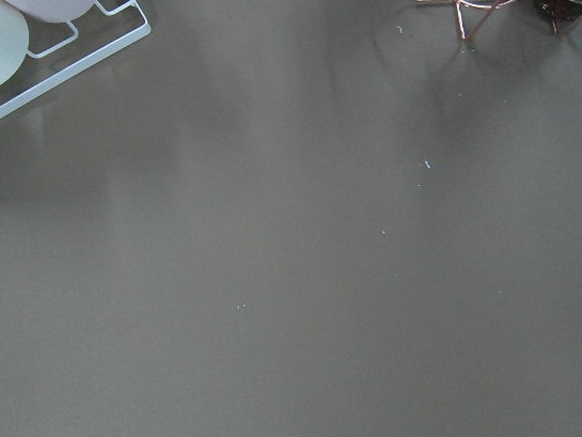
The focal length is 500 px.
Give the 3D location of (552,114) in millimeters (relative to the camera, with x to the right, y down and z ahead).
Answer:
(236, -94, 445)

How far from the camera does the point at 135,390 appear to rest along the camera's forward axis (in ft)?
1.333

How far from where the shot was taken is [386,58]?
0.448 metres

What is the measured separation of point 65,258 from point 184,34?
222 mm

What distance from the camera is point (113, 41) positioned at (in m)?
0.443

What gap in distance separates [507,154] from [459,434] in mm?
241

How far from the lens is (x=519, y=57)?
452mm

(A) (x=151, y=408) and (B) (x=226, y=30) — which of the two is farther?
(B) (x=226, y=30)

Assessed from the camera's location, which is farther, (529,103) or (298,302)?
(529,103)

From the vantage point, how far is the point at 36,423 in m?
0.401

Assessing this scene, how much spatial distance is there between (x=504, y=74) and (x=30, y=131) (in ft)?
1.397

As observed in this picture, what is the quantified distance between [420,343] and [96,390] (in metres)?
0.268

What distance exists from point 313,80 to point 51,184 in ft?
0.804

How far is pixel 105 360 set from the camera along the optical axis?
40.9cm

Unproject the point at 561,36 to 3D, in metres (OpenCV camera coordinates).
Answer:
(0.251, -0.169, 0.455)

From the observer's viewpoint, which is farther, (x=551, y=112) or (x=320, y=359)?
(x=551, y=112)

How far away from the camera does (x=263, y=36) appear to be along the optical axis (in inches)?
17.65

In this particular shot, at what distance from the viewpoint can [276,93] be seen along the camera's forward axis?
44.2cm

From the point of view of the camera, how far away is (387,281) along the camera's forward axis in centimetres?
42.2

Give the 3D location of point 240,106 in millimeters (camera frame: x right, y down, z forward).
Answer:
(-45, -100, 439)

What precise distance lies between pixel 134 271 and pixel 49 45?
0.217 meters
